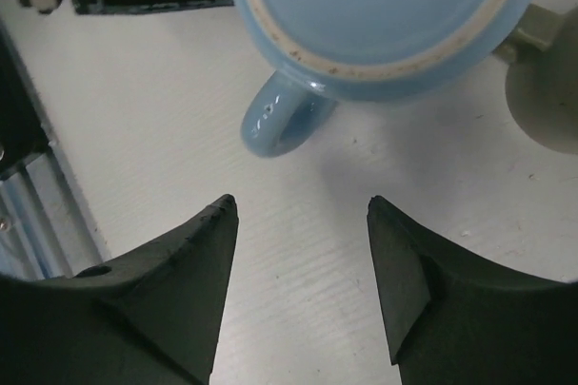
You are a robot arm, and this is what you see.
Query: I need the approach-axis distance from the fingertips to the light blue cup. Answer in cm. Return JSON.
Result: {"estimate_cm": 2.8}
Query: Relative to where the hand is now, is the light blue cup left or right? Return JSON.
Result: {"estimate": "right"}
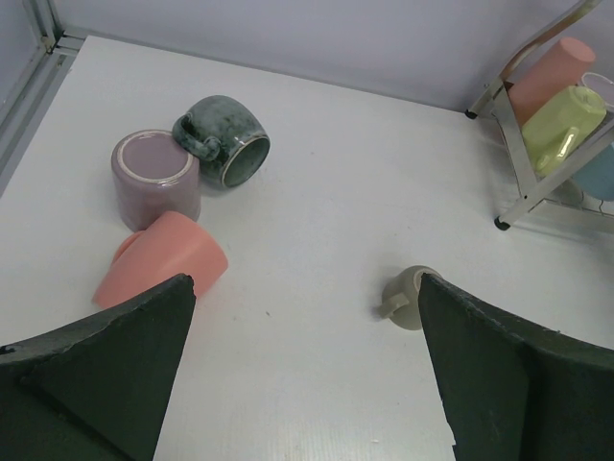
Query: I need the approach-axis distance from the fingertips to the mug @ (218, 130). Answer in cm. Return JSON.
Result: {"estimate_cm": 26.0}
Query: Relative to where the hand is now, is the mug @ (218, 130) left or right? Return JSON.
Result: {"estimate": "left"}
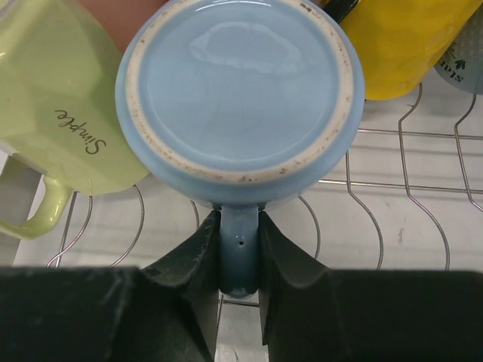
Query: I need the approach-axis distance from the fingertips to the light blue cup @ (240, 92). Answer in cm. Return JSON.
Result: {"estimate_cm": 2.1}
Query: Relative to where the hand is now, is the mug @ (59, 58) left or right? Return JSON.
Result: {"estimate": "left"}
